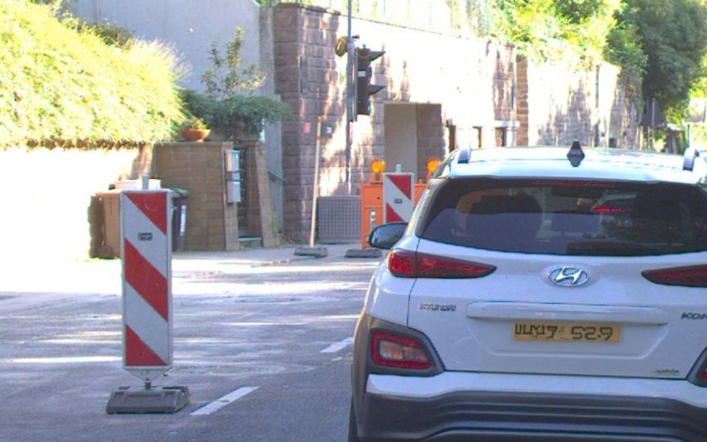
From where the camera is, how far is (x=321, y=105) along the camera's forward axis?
46.1 metres

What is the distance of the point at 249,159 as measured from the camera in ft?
138

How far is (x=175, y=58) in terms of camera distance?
4193 centimetres

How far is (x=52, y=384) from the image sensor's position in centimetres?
1854

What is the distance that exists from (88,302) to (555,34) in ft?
132

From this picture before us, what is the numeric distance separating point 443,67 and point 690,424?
144ft

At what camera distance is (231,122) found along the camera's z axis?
145 feet

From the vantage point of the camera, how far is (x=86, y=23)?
1554 inches

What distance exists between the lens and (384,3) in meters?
52.3

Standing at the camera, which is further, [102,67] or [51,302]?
[102,67]

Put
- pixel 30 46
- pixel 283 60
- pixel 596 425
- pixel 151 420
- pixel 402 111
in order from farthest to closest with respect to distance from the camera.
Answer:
pixel 402 111
pixel 283 60
pixel 30 46
pixel 151 420
pixel 596 425

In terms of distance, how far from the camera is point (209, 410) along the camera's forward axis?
54.4 ft

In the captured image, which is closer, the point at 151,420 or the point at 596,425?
the point at 596,425

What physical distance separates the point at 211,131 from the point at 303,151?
160 inches

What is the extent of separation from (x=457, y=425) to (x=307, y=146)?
115 feet

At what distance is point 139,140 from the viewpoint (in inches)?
1579

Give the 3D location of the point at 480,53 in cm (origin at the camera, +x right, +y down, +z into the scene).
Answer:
(259, -339, 5795)

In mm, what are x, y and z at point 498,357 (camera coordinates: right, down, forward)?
(562, 527, 11086)

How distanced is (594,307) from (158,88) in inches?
1136

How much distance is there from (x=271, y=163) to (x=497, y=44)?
16142 millimetres

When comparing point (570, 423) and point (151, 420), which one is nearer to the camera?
point (570, 423)

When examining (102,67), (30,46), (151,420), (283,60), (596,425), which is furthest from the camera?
(283,60)

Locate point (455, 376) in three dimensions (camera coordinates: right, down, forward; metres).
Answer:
(0.40, 0.60, 11.12)
